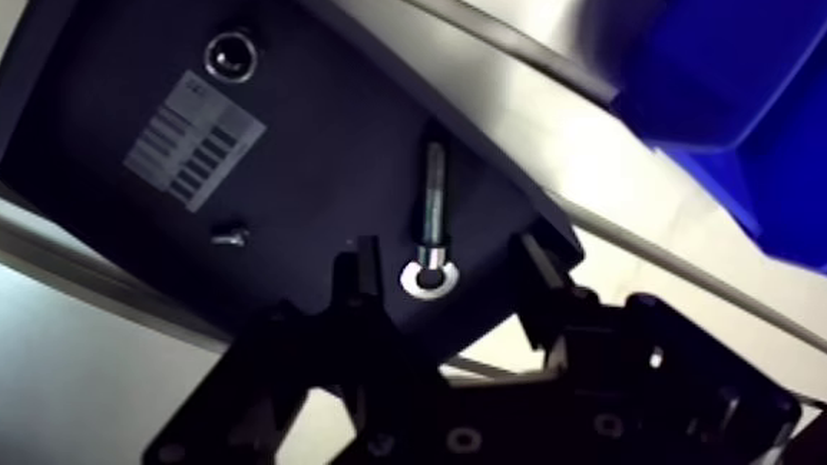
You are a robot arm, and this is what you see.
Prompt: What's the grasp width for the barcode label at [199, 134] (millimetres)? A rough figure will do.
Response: 37

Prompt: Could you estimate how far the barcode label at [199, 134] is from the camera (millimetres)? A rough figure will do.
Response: 197

